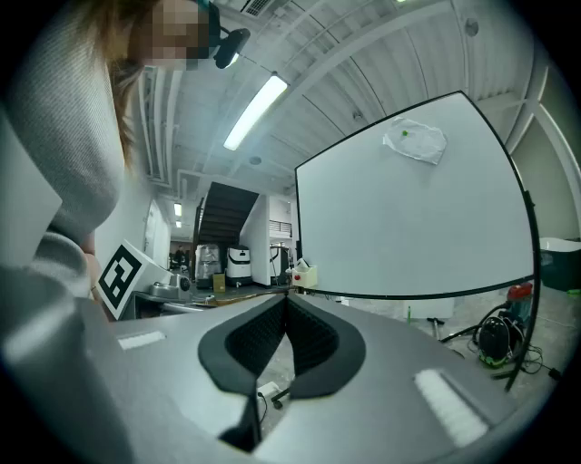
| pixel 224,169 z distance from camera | 2342 mm |
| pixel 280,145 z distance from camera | 1970 mm |
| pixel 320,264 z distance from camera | 713 mm |
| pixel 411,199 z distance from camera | 434 mm |
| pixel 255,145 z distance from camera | 1804 mm |
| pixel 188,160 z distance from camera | 1941 mm |
